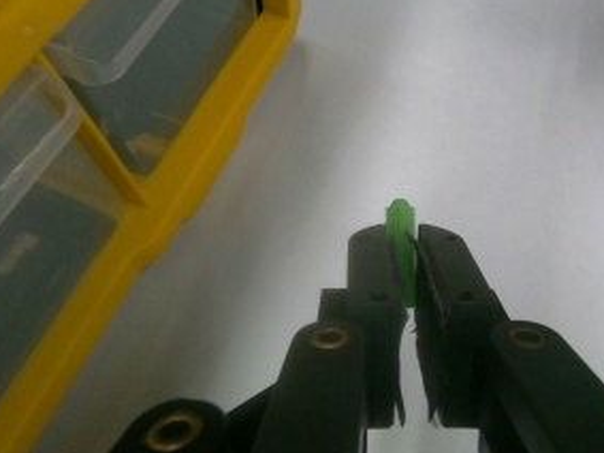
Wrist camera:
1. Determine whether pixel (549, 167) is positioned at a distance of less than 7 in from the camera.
No.
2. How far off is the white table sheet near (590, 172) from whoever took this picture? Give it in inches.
9.0
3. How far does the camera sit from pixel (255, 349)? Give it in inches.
7.7
